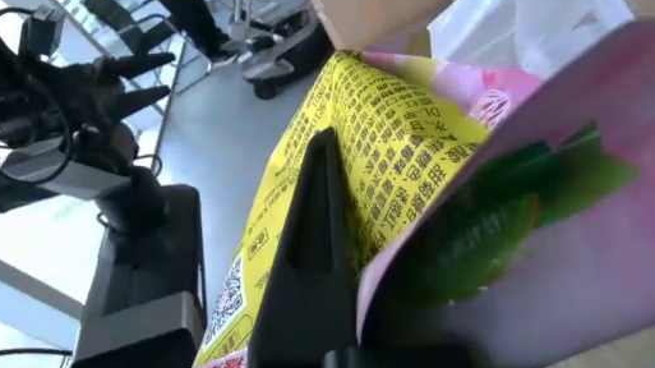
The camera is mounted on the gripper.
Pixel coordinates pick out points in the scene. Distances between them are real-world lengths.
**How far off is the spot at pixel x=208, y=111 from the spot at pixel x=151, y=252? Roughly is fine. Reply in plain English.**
It comes to 233 centimeters.

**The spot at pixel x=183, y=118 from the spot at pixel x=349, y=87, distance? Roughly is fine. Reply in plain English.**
approx 290 centimeters

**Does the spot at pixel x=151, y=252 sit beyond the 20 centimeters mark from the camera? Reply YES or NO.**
YES

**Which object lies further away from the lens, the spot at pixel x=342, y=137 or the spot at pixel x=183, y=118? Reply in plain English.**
The more distant is the spot at pixel x=183, y=118.

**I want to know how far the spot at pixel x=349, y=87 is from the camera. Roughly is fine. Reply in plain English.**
It's 13 centimeters away.

